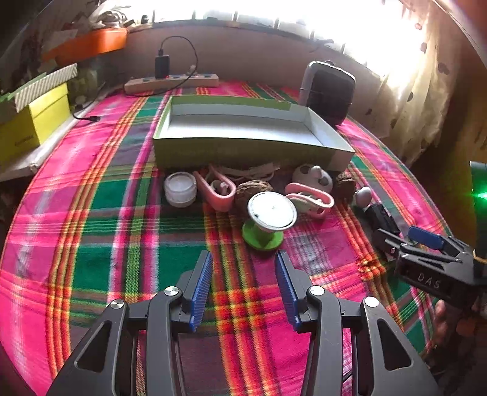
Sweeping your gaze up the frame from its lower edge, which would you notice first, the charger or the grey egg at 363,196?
The grey egg
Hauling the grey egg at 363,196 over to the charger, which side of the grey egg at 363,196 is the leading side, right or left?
Left
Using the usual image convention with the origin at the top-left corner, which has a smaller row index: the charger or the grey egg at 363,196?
The charger
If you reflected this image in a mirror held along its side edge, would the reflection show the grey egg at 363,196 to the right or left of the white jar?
Left
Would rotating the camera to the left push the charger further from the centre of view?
No
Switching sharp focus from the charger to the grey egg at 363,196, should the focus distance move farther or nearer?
Nearer
